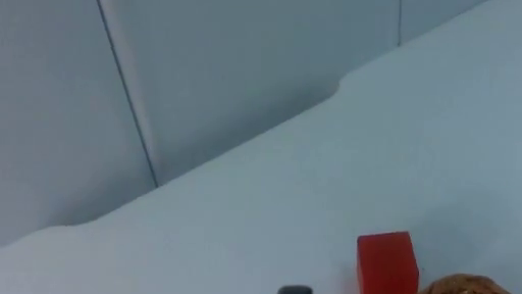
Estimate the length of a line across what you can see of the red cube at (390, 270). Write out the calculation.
Real span ≈ 5.0 cm
Edge pixels: (358, 274), (417, 268)
Span in pixels = √((417 - 358)² + (274 - 268)²) = 59 px
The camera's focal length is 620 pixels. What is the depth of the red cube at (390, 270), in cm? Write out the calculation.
Depth = focal length · real span / span in pixels = 620 · 5.0 / 59 = 52.5 cm
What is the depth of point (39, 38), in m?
0.554
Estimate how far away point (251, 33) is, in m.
0.709
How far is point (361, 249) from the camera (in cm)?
55.2
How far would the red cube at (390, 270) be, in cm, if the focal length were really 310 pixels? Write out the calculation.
Depth = focal length · real span / span in pixels = 310 · 5.0 / 59 = 26.3 cm
